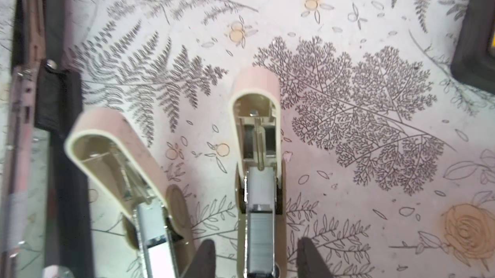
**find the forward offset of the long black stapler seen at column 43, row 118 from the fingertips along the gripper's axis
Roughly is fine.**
About 8 centimeters.

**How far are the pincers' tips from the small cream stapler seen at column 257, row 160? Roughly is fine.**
About 5 centimeters.

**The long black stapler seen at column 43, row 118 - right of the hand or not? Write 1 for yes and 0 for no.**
0

